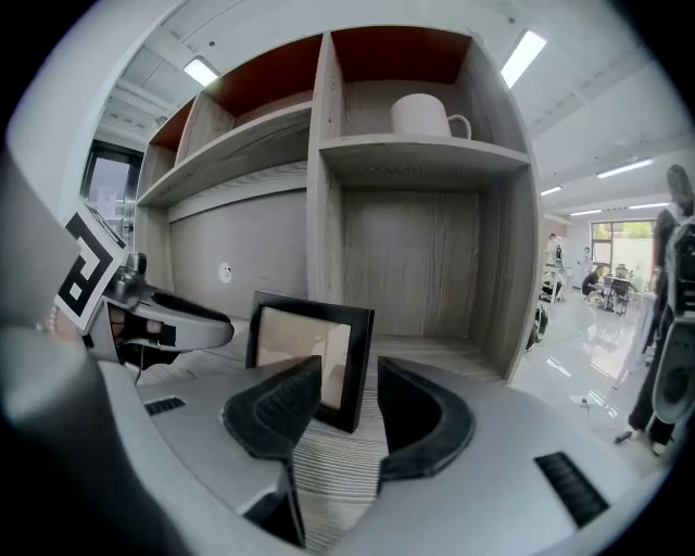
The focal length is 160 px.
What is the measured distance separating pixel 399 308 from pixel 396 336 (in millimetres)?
53

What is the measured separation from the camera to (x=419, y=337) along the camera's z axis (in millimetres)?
281

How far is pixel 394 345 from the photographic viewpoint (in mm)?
258

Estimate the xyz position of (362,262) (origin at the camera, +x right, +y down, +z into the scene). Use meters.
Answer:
(0.022, -0.025, 0.286)

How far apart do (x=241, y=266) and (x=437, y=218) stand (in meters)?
0.42

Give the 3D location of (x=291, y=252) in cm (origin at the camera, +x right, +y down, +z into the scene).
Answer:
(-11.5, -4.7, 31.0)

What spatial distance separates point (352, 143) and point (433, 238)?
199mm

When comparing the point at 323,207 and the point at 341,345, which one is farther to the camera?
the point at 323,207

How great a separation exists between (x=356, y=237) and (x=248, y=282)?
0.27m

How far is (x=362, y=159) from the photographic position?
164mm

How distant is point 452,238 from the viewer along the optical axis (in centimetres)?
25.2

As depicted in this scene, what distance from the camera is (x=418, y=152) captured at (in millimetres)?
144

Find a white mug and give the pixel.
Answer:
(426,114)

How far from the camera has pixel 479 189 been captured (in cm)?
21.1

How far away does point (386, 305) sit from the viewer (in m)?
0.29

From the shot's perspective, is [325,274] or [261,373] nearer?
[261,373]

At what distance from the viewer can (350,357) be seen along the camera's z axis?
0.418ft

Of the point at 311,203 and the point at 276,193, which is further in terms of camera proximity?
the point at 276,193
